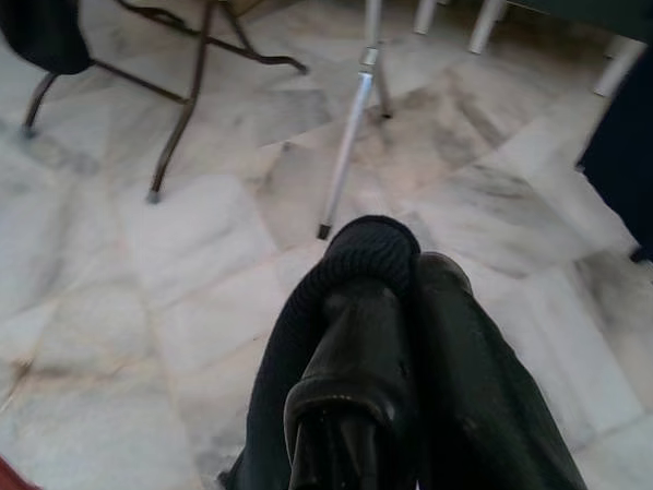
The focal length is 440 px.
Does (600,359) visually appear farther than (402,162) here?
No

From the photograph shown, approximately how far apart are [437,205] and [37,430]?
2.895ft

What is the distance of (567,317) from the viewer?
2.890ft

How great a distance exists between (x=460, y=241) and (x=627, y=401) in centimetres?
41.8

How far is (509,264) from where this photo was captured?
936 mm

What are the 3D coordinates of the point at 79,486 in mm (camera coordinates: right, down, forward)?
(-382, 373, 680)

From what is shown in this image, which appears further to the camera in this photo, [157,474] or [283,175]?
[283,175]

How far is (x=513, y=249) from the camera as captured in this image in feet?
3.150

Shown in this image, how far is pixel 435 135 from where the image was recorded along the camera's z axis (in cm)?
116.1

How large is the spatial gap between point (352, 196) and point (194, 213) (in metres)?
0.355

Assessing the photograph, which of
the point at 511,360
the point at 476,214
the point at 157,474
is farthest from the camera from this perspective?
the point at 476,214

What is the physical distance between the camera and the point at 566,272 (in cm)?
93.7

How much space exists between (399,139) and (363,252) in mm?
1112

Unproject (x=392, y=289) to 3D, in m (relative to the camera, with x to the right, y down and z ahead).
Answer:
(0.012, 0.008, 0.082)

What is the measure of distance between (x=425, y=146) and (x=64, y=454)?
3.260ft

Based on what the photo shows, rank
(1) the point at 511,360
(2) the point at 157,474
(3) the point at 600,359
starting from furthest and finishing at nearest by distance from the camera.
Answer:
(3) the point at 600,359 > (2) the point at 157,474 > (1) the point at 511,360

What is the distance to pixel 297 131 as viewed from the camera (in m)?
1.135

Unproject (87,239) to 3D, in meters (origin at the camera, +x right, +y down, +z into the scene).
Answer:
(-0.494, -0.012, 0.904)

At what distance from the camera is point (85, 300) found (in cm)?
83.8

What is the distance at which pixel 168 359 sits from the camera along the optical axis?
0.789 metres

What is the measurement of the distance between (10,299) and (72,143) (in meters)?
0.415

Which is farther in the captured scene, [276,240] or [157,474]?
[276,240]

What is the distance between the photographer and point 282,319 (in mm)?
90
